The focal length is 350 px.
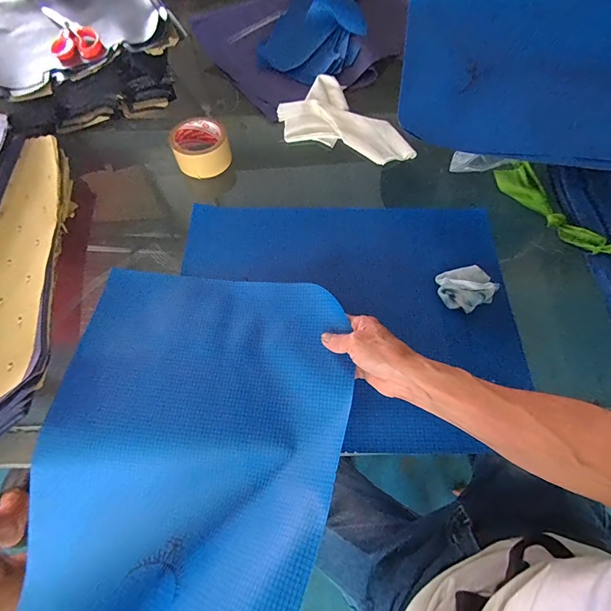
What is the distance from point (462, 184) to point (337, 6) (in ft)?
1.639

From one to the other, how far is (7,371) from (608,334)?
0.726m

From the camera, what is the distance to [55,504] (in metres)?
0.405

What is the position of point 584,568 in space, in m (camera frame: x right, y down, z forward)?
(0.247, 0.232, 0.307)

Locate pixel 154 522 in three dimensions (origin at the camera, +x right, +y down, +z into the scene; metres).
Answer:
(-0.177, 0.255, 0.409)

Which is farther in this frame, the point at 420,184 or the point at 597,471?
the point at 420,184

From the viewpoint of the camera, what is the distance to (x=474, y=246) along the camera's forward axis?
519 mm

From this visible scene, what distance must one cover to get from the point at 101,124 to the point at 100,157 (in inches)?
2.50

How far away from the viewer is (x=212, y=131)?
58.8 cm

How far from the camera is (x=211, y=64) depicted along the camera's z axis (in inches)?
27.91

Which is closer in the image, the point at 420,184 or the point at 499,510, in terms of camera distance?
the point at 499,510

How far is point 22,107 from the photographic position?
21.90 inches

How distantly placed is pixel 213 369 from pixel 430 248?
1.201ft

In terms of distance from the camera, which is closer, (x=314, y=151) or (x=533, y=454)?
(x=533, y=454)

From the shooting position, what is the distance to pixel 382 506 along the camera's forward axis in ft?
1.768

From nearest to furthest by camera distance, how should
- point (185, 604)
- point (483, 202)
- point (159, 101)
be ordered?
point (185, 604)
point (483, 202)
point (159, 101)

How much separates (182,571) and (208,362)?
231mm

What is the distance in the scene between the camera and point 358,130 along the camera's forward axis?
617 mm

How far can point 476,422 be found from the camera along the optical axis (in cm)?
34.4

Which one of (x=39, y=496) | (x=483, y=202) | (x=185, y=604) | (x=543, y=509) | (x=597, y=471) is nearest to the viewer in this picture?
(x=597, y=471)

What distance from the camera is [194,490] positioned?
0.419 meters

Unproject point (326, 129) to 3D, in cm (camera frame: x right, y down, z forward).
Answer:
(3.7, -31.2, 61.8)

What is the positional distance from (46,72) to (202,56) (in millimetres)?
291
